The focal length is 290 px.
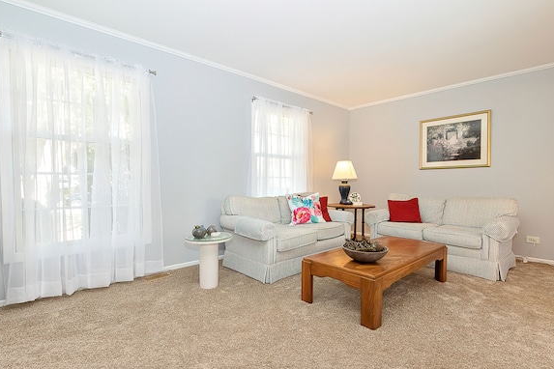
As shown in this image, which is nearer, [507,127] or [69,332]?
[69,332]

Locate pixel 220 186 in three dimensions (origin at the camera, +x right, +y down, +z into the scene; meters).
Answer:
(-0.75, 0.03, 3.90)

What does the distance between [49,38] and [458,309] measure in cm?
426

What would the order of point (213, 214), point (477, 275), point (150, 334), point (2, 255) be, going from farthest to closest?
point (213, 214) → point (477, 275) → point (2, 255) → point (150, 334)

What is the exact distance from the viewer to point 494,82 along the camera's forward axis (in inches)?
162

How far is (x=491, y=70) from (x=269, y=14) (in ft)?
10.5

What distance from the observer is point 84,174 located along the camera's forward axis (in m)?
2.74

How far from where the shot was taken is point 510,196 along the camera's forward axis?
3.98m

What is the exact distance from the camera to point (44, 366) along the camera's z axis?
5.38 ft

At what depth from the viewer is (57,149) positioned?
8.58 feet

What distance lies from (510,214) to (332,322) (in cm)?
277

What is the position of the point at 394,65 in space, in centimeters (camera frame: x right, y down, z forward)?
(152, -154, 372)

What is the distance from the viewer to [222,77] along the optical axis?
3.90 meters

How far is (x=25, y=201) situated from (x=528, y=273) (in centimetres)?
508

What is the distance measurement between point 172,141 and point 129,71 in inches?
32.5

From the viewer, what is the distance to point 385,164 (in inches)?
210

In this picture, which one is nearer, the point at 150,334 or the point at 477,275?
the point at 150,334

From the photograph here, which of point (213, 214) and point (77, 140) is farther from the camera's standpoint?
point (213, 214)

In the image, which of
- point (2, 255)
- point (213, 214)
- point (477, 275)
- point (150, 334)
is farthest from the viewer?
point (213, 214)

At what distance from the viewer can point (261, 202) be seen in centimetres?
380

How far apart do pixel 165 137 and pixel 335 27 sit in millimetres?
2176

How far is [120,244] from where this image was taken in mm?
2961

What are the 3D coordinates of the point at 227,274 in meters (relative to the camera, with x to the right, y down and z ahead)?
(-0.55, 1.01, 3.22)
